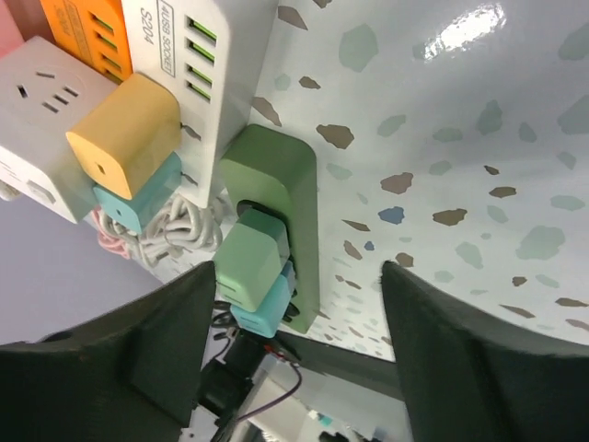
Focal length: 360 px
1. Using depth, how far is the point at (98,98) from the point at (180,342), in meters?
0.134m.
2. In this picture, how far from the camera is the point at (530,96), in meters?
0.117m.
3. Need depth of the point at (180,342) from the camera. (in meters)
0.107m.
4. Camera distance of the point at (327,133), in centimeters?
17.9cm.
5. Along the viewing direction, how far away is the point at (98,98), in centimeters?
17.5cm.
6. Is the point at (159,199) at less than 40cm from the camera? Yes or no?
Yes.
